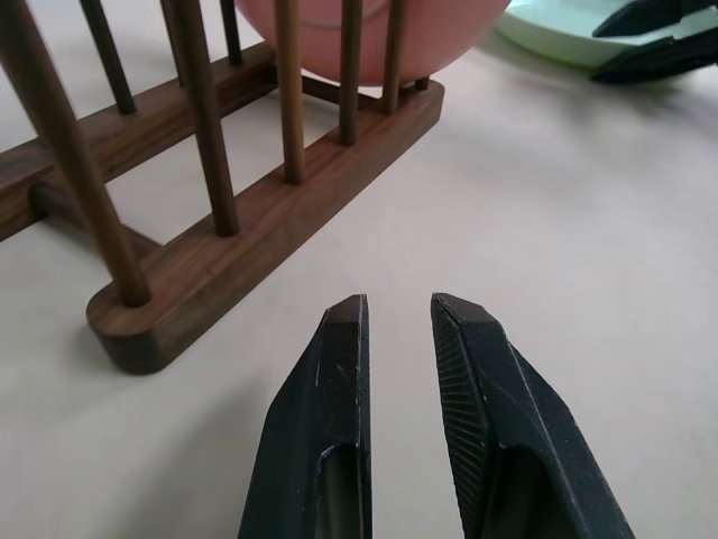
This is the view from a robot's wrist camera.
What's the camera depth reading for the spot at pixel [172, 164]? Round it.
21 cm.
Guess how far the spot at pixel [79, 170] is from the lens. Round it.
10 cm.
Assess if the spot at pixel [321, 204] is at a larger distance from the camera than the spot at pixel [201, 378].
Yes.
depth from camera for the spot at pixel [512, 230]
Round it.
18 cm.
Which of these is closer to the viewer: the spot at pixel [544, 97] or the spot at pixel [444, 320]?
The spot at pixel [444, 320].
what's the real distance the spot at pixel [201, 378] to the spot at pixel [544, 97]
Round it.
26 cm.
